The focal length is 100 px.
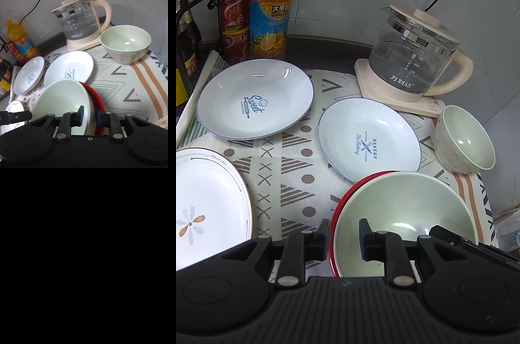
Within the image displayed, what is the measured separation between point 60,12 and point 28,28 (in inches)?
10.21

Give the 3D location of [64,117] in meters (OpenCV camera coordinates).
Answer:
(-0.018, 0.031, 0.084)

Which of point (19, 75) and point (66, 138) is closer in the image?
point (66, 138)

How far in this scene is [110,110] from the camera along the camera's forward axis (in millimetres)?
213

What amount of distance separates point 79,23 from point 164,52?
901 mm

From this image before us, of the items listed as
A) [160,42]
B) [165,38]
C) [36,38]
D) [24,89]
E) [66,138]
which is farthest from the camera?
[160,42]

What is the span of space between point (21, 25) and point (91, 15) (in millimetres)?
367

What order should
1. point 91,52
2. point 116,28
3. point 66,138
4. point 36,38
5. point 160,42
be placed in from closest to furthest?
point 66,138 → point 116,28 → point 91,52 → point 36,38 → point 160,42

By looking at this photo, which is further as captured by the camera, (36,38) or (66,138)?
(36,38)

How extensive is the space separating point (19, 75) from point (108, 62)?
1.368 feet

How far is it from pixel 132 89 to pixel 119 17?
0.47 metres

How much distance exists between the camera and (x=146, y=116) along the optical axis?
17.6cm

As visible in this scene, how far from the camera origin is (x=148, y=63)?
9.12 inches

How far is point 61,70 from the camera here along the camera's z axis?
0.33 m

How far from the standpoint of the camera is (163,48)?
652 millimetres

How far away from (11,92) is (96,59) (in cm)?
40.4

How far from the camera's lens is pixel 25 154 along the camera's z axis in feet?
0.11

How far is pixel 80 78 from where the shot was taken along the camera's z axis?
0.946ft

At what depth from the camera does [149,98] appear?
7.55 inches

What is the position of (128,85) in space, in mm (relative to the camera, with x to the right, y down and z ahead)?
(113, 5, 228)

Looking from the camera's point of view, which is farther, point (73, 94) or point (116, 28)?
point (116, 28)

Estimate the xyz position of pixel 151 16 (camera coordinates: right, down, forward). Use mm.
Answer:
(467, -491, 424)

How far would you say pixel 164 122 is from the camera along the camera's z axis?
159 millimetres
